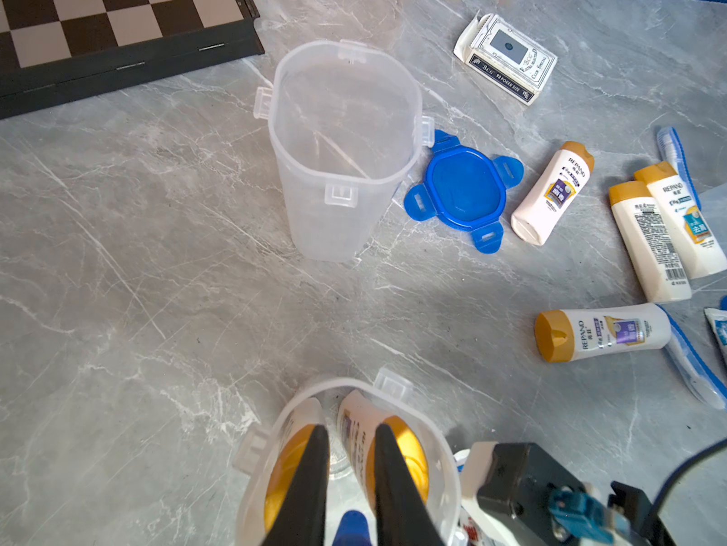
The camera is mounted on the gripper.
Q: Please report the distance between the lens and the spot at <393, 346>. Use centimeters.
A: 26.4 centimeters
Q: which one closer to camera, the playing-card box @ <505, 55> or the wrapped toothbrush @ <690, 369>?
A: the wrapped toothbrush
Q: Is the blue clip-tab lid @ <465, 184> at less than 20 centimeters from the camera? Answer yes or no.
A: no
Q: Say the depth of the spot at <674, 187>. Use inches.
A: 13.1 inches
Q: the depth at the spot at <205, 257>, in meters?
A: 0.253 meters
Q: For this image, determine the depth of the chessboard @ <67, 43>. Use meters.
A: 0.237 meters
